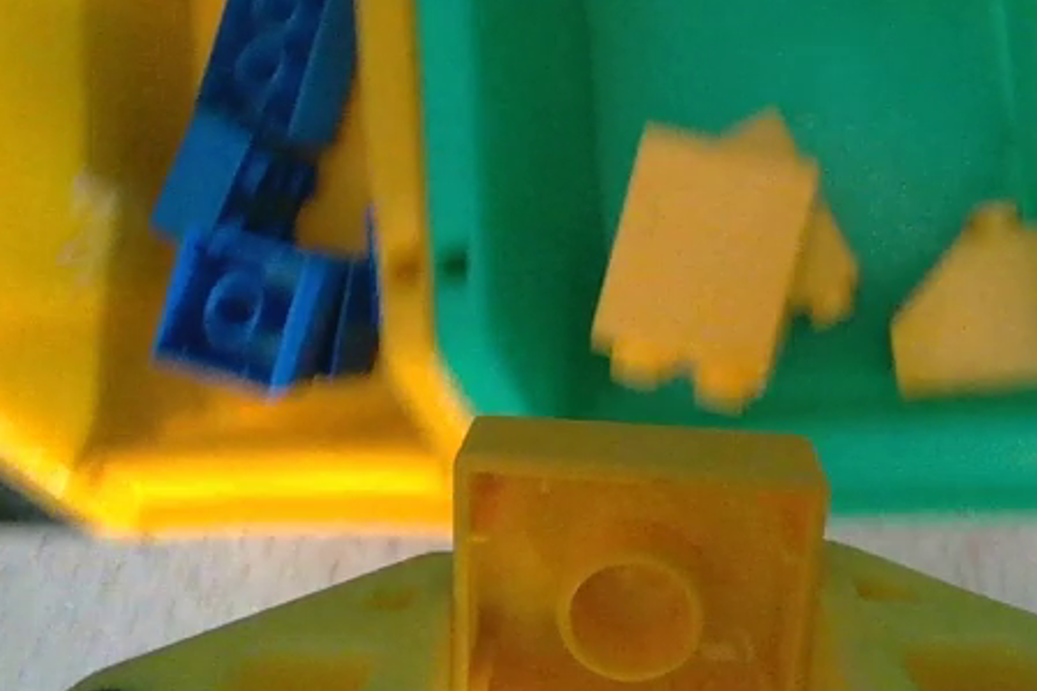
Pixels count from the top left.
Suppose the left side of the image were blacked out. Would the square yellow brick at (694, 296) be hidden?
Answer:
no
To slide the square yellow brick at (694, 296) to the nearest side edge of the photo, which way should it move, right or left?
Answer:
right
